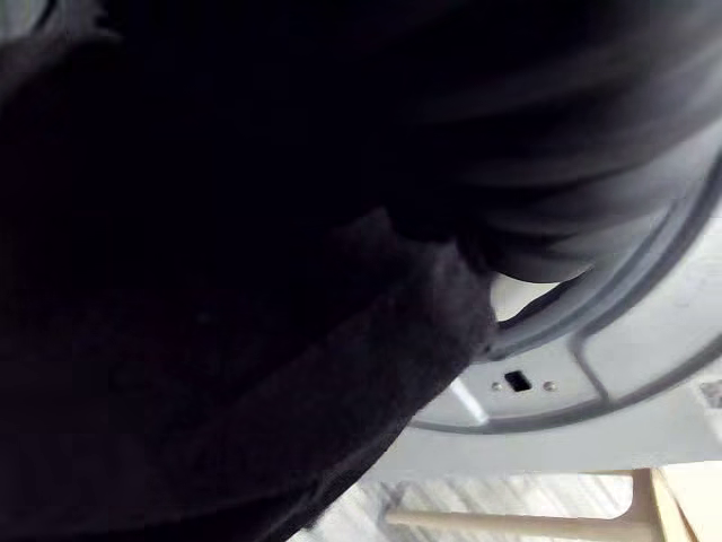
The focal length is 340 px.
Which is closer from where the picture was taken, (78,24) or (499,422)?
(78,24)

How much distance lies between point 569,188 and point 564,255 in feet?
0.052

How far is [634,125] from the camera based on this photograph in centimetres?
9.2

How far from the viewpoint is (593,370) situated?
0.796 ft

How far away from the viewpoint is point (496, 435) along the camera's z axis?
33.2 cm

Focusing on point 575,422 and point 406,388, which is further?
point 575,422

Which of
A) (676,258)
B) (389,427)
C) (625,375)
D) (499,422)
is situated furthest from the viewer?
(499,422)

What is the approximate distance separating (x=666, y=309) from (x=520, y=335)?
0.088m

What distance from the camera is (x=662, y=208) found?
0.330 ft

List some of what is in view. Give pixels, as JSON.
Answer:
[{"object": "dark cloth", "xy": [227, 283]}]

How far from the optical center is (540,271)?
81 millimetres

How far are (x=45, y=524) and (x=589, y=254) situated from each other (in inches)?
4.55

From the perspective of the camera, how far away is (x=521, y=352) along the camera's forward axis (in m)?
0.266

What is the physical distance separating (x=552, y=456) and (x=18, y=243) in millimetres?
370

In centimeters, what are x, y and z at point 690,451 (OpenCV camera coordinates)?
(21.9, 11.5, 22.9)

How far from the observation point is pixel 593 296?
0.218 meters

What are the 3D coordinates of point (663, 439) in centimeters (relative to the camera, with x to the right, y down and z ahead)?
(20.5, 11.0, 23.6)

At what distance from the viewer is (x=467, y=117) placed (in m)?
0.070
